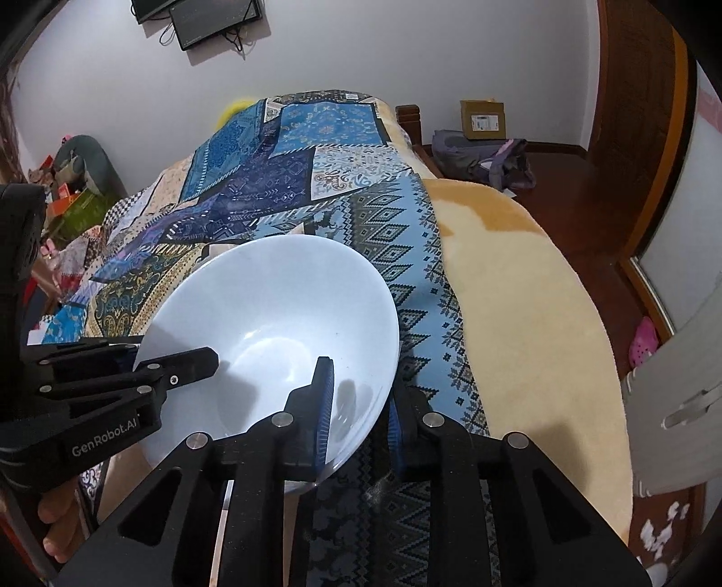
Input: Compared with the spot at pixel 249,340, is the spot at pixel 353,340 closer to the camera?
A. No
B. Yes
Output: B.
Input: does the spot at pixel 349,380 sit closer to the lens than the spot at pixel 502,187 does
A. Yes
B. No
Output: A.
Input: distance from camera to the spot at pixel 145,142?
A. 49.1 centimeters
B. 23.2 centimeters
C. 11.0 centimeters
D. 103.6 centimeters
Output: D.
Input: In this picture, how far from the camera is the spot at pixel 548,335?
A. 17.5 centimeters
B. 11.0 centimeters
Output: B.
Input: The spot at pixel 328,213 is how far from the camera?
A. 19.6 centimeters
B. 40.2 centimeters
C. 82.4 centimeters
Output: A.
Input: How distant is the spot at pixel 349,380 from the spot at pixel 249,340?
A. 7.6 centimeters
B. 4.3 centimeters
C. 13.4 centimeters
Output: A.
